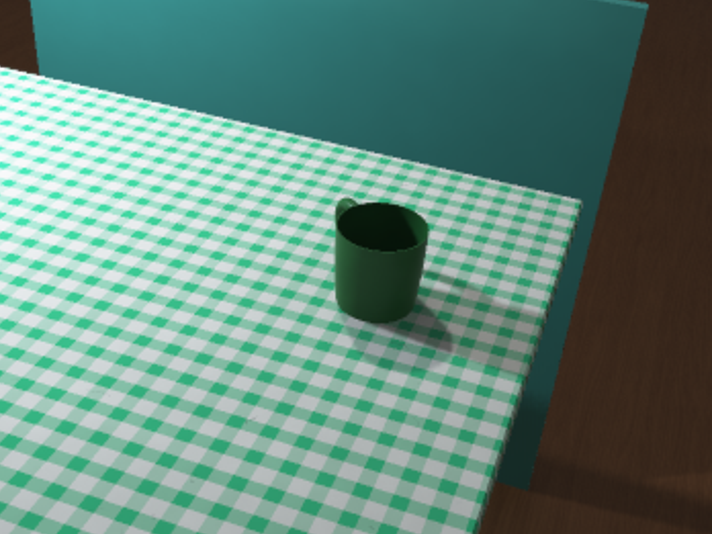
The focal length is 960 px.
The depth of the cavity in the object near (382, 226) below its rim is 68 mm.
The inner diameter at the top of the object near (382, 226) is 71 mm.
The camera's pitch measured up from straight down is 56 deg.
